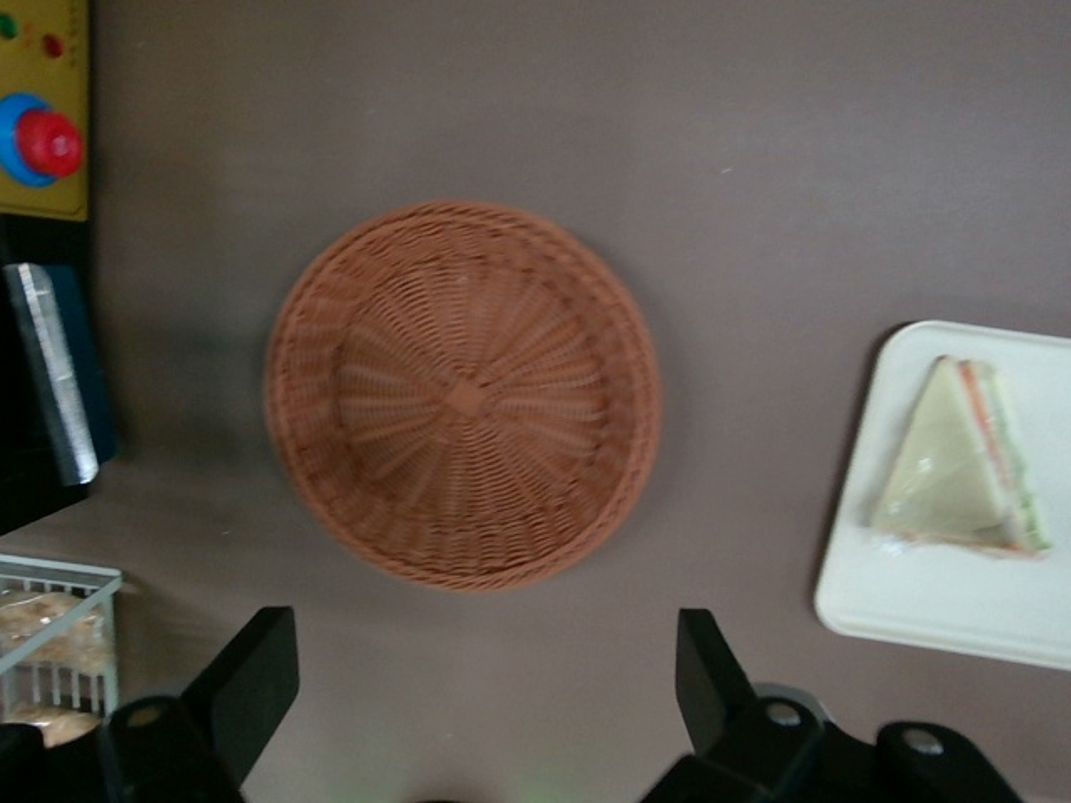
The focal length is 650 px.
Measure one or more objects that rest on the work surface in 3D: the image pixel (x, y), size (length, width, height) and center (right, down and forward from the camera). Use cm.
- brown wicker basket: [464, 395]; [28.2, 28.2, 5.7]; [-5.4, -0.1, 50.0] cm

